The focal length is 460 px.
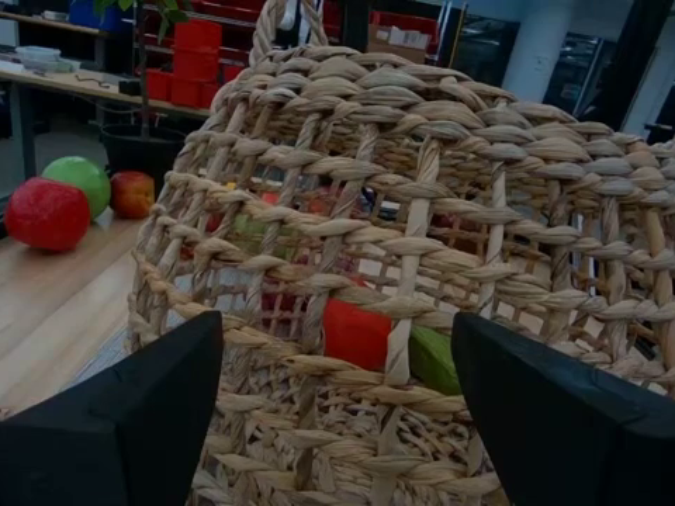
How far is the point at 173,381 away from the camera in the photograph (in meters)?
0.073

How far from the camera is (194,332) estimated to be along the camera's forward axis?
9.0cm

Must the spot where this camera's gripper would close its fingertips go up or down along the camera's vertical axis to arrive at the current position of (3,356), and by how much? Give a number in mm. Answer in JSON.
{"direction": "down", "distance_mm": 58}

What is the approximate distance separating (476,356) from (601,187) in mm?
98

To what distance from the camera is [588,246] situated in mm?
155

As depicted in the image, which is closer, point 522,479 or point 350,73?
point 522,479

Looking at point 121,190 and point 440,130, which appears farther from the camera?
point 121,190

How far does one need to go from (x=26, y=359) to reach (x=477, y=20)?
16.461 ft

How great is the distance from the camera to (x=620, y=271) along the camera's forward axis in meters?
0.157

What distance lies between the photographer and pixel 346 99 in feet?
0.536

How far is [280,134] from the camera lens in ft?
0.588

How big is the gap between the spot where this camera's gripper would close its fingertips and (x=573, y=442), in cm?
5.3

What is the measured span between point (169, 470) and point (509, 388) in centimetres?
6.1

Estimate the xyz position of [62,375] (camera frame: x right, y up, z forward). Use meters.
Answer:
(-0.203, -0.091, 0.319)

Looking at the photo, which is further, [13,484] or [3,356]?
[3,356]

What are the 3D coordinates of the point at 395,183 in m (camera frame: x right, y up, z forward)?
(0.018, 0.022, 0.144)

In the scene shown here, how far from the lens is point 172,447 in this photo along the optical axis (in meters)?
0.074

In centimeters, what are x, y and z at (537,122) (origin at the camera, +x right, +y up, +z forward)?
(7.2, 4.7, 17.1)

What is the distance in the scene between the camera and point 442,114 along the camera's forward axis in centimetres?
15.7

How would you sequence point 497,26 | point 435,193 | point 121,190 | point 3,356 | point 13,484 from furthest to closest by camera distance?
point 497,26, point 121,190, point 3,356, point 435,193, point 13,484

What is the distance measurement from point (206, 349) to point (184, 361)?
11 mm

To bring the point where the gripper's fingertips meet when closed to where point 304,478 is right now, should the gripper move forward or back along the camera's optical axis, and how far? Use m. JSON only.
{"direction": "forward", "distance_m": 0.048}

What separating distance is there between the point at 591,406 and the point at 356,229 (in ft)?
0.306

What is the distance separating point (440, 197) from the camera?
0.471ft

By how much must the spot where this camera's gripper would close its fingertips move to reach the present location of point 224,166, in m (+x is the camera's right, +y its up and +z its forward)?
(-0.044, 0.052, 0.056)

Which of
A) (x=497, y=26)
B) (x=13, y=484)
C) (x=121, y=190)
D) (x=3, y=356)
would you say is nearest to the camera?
(x=13, y=484)
